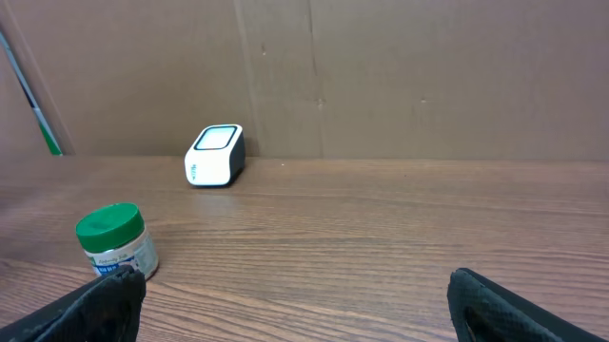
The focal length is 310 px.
the point at 225,312 depth from viewpoint (cm) ... 31.9
the point at 372,262 observed depth (cm) ... 36.0
the point at 276,76/the point at 431,271 closer to camera ... point at 431,271
the point at 129,59 distance from lens (cm) ... 70.6
